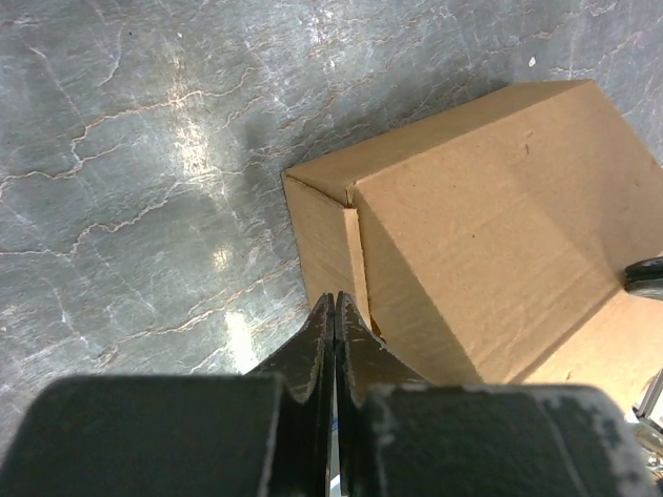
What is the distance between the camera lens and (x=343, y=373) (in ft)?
0.268

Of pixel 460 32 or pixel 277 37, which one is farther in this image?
pixel 460 32

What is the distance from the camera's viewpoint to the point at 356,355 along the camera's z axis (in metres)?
0.089

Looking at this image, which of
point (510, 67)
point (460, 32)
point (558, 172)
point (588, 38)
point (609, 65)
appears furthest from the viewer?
point (609, 65)

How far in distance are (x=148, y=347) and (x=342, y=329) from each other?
11.4cm

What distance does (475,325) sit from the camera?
143 mm

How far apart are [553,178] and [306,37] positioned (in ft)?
0.410

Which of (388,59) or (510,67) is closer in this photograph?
(388,59)

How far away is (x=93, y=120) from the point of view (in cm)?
13.9

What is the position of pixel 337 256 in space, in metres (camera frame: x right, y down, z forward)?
(0.002, 0.004, 0.172)

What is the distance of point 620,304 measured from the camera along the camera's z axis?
17.1cm

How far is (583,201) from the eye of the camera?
0.609 ft

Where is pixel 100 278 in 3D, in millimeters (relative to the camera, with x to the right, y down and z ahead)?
(-88, 12, 159)

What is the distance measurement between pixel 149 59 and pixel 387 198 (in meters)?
0.095

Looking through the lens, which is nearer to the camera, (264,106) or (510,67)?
(264,106)

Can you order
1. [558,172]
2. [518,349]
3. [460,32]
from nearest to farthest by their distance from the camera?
[518,349] < [558,172] < [460,32]

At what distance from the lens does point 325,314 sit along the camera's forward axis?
121 millimetres

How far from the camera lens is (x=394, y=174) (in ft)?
0.512

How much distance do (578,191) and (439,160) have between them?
7.4cm

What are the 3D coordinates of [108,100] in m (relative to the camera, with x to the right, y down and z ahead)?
(-0.075, -0.050, 0.139)

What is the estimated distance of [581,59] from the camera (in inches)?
12.05

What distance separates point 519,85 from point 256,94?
17.7 centimetres

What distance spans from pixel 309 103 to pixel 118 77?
3.04 inches
